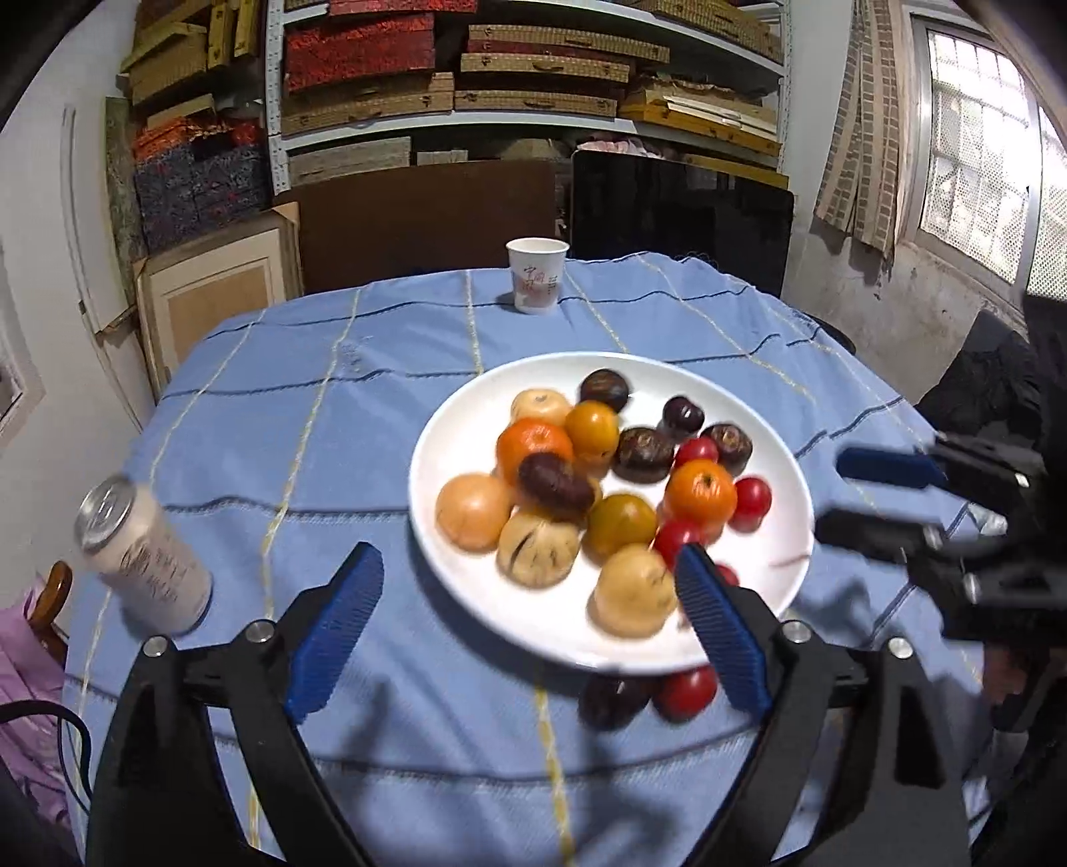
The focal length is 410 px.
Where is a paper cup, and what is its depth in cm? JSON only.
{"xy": [535, 260], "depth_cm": 43.3}
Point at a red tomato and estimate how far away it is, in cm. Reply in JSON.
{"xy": [683, 693], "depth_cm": 14.9}
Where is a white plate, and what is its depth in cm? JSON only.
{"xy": [550, 624], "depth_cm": 18.7}
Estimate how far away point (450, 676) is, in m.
0.176
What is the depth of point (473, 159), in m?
1.103
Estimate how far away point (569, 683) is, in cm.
17.6
